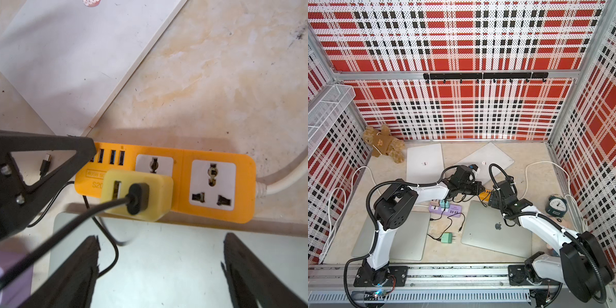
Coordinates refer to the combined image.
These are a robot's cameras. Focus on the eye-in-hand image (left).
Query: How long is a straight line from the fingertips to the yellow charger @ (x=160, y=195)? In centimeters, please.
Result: about 2.7 centimeters
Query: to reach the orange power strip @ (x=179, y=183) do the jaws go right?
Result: yes
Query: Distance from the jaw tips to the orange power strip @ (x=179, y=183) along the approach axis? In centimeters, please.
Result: about 5.5 centimeters
